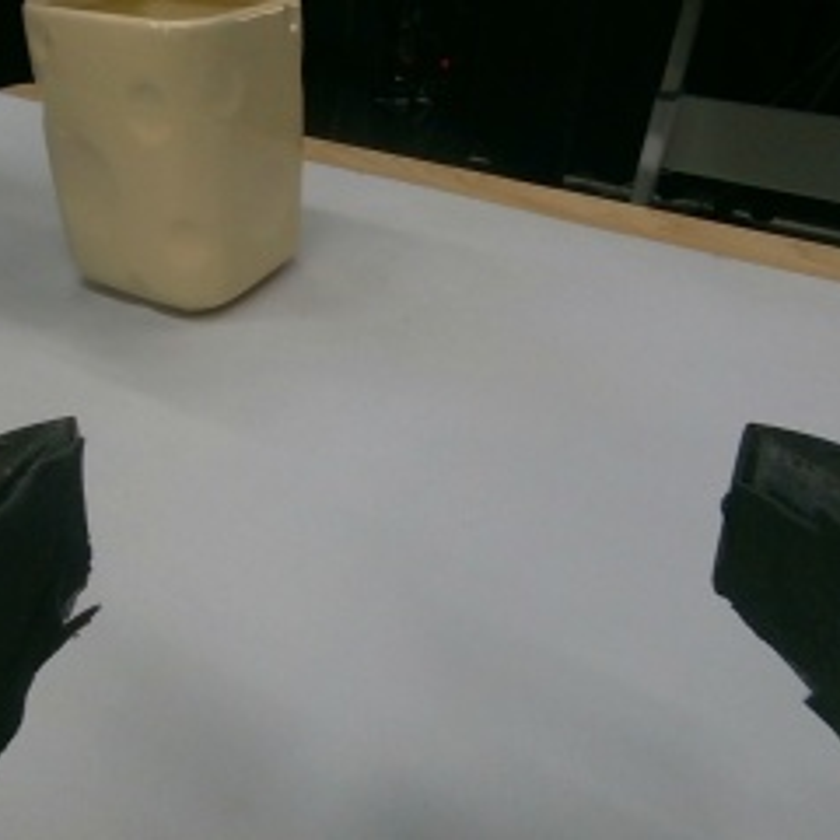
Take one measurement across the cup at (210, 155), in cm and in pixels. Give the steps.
Real size ≈ 9.7 cm
Edges: (50, 155), (299, 155)
Apparent size = 299 - 50 = 249 px
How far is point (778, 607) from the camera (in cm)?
8.2
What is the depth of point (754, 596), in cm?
8.5
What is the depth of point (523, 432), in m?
0.254
